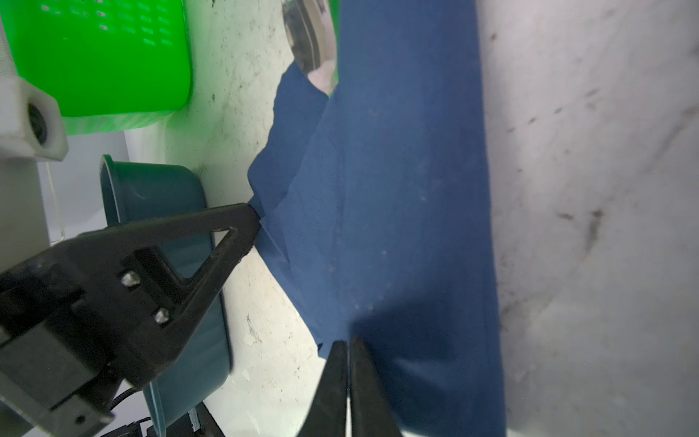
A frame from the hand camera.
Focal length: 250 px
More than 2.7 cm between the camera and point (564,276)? Yes
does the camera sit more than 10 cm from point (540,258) No
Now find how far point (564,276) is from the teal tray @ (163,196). 25.8 cm
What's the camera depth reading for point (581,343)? 6.6 cm
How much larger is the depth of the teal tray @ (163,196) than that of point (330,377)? 13.6 cm
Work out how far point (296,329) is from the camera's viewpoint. 16.3 cm
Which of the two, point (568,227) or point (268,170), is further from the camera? Point (268,170)
